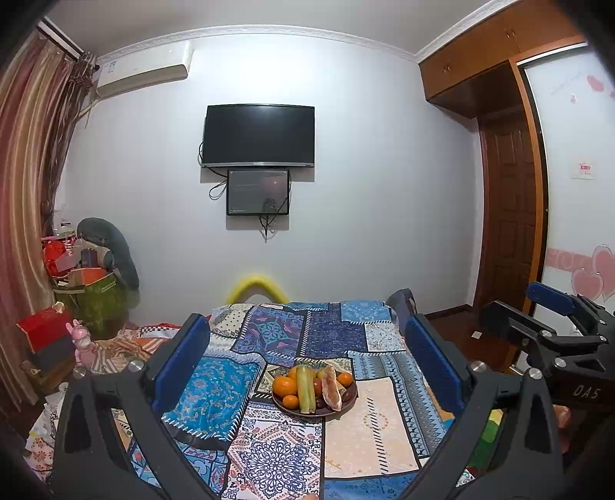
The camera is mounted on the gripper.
Straight-line distance, pixel (189, 69) to pixel (366, 275), in feet? Format: JSON -> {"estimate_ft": 6.9}
From where this photo was taken, how far away is pixel (151, 285), in feet? Format: JSON -> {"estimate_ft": 4.6}
How far away from the viewer does pixel (399, 243) sit, in feet? Format: JSON -> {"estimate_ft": 5.7}
Say the depth of pixel (374, 182). (in feet) Format: JSON -> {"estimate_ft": 5.4}
So how far away from us is pixel (490, 255) in this picture, in feet? Format: JSON -> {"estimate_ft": 5.8}
Between pixel (366, 275) and pixel (217, 159), which is further from where the shot was taken? Format: JSON -> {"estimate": "pixel (366, 275)"}
Length of the straight line joining pixel (399, 243) and pixel (490, 255), in feet? Format: JSON -> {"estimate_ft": 3.4}
